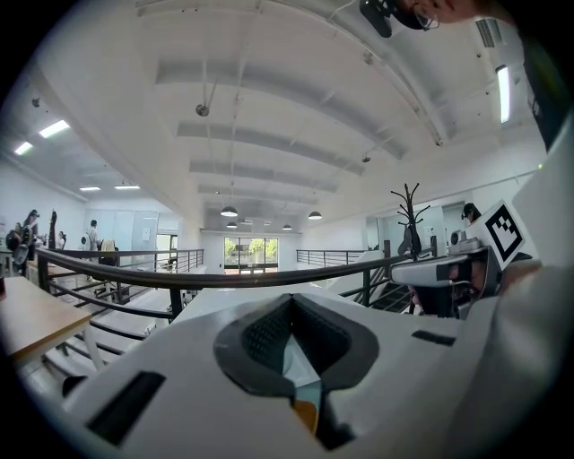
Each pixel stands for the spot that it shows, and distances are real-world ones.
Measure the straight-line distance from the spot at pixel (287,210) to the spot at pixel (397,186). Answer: 470 cm.
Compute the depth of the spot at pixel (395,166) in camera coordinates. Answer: 345 cm.
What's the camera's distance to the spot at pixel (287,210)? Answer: 661 cm.
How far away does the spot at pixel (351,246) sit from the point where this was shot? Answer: 491 cm.
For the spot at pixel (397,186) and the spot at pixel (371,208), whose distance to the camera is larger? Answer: The spot at pixel (371,208).
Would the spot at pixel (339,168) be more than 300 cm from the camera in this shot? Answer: Yes.
